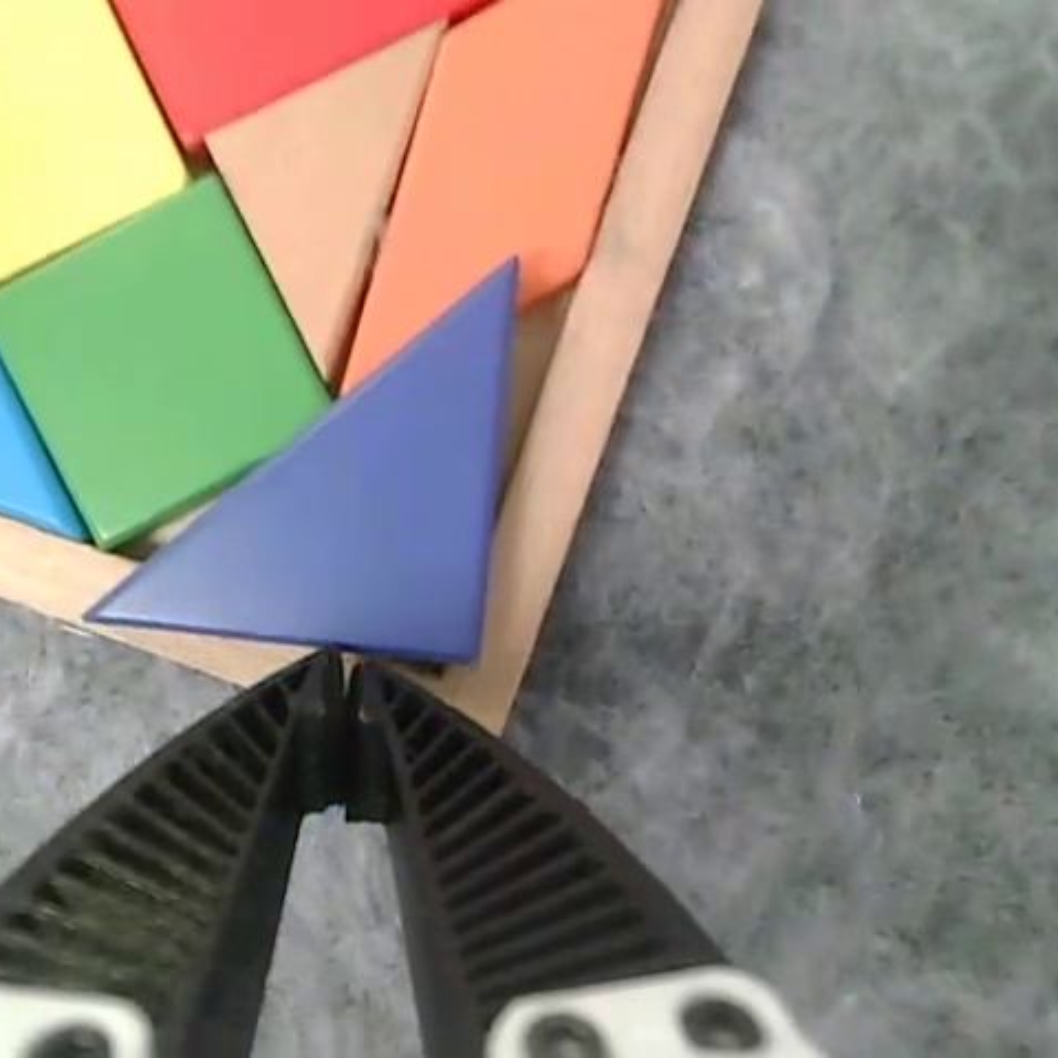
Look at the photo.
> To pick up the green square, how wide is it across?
About 3.6 cm, judging by the image.
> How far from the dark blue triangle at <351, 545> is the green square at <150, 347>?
Around 3.8 cm, point to point.
